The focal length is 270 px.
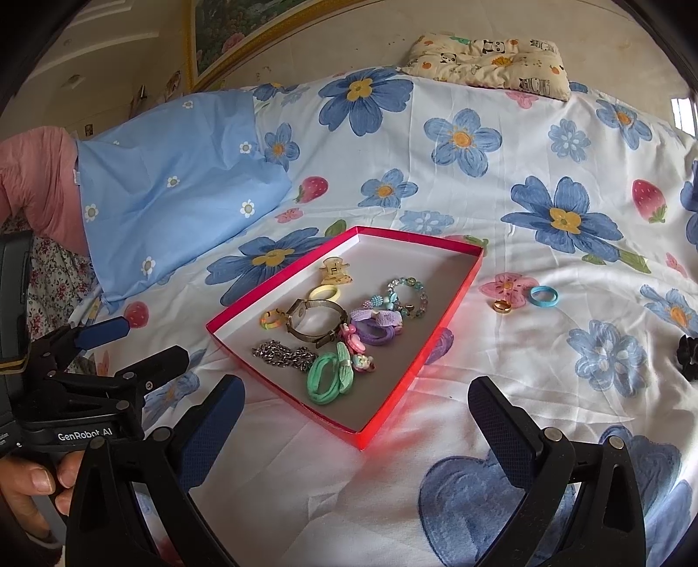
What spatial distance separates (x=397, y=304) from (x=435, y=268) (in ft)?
0.298

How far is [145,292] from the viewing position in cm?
44.8

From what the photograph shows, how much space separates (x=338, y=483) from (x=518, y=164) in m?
0.635

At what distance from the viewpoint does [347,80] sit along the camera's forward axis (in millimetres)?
547

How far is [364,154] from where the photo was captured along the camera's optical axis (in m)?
0.607

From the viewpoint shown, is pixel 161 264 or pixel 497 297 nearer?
pixel 497 297

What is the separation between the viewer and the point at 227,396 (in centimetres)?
8.7

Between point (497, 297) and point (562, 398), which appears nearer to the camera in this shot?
point (562, 398)

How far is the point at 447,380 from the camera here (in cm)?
19.4

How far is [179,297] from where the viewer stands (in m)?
0.414

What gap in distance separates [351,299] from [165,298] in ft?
1.228

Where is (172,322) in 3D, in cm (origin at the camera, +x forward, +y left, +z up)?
(35.4, 28.6, -3.6)

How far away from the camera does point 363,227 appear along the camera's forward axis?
0.422 metres

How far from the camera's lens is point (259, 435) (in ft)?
0.562

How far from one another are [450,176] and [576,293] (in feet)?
1.290

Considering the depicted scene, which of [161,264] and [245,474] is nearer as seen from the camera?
[245,474]

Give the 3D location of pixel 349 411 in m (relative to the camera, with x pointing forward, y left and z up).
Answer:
(0.185, 0.003, -0.082)
